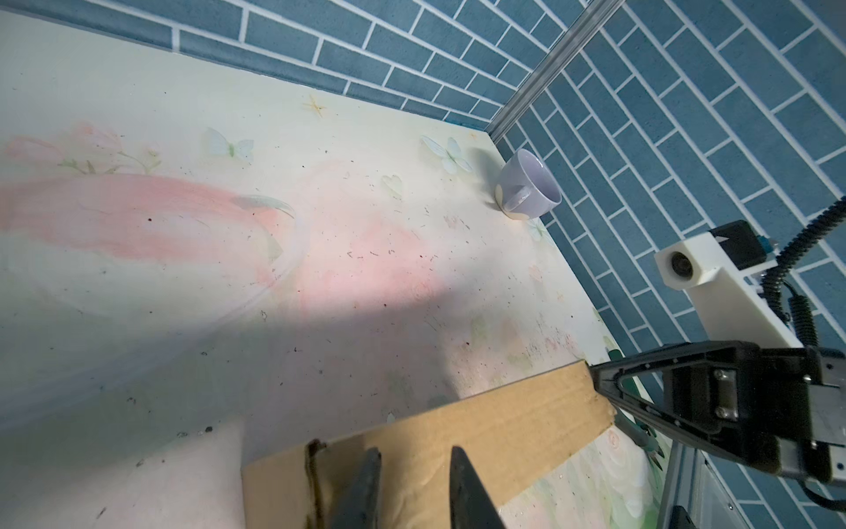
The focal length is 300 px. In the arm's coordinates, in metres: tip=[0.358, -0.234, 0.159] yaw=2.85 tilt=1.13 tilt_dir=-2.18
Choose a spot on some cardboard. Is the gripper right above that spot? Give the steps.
Cardboard: at (521, 426)
Where the gripper would land: (388, 464)
Error right in the picture ≈ 0.080 m
Error up in the picture ≈ 0.018 m
Picture right, in the arm's axes = (cos(yaw), sin(yaw)) = (cos(2.85), sin(2.85)) = (-0.958, 0.287)
Picture up, in the arm's axes = (-sin(yaw), cos(yaw)) = (-0.287, -0.958)
Move = error right * picture right + error up * picture up = 0.080 * (-0.958, 0.287) + 0.018 * (-0.287, -0.958) = (-0.082, 0.006) m
Target = tip + move = (0.358, -0.234) + (-0.082, 0.006) = (0.276, -0.228) m
Distance to move = sqrt((-0.082)^2 + 0.006^2) = 0.082 m
Lined up (within 0.02 m)? 0.082 >= 0.02, so no
